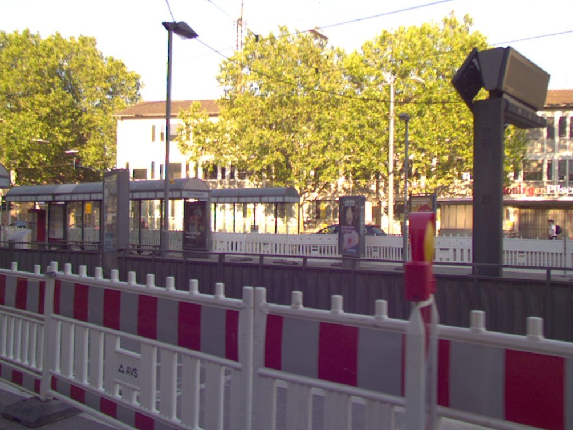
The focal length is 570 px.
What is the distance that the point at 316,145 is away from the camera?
4586cm

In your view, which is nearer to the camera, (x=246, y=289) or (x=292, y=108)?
(x=246, y=289)

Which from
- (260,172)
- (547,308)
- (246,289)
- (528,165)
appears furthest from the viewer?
(528,165)

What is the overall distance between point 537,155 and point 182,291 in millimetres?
49742

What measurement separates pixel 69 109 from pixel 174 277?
2342 inches

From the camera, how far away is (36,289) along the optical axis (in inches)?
446

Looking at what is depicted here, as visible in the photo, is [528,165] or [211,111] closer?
[528,165]

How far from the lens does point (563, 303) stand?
5.68 m

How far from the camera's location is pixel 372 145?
43919 millimetres

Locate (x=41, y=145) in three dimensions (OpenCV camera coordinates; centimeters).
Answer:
(-2475, -682, 5601)

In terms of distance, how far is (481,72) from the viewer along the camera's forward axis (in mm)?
6692

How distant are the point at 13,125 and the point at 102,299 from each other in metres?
54.3

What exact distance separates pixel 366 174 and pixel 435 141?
6.36 m

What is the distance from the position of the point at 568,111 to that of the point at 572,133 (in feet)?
6.33

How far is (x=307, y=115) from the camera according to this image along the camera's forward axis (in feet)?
139

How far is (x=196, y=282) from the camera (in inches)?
330

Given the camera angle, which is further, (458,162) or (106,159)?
(106,159)

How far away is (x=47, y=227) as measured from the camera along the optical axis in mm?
27353

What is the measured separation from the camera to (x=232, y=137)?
43.7 metres

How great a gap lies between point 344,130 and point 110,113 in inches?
1235

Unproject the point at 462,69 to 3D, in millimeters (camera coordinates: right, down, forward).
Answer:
(1974, -1608, 6554)

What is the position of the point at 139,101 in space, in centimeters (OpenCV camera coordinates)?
(-1852, -1383, 7027)

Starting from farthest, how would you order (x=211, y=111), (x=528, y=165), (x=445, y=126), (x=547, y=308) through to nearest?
(x=211, y=111), (x=528, y=165), (x=445, y=126), (x=547, y=308)
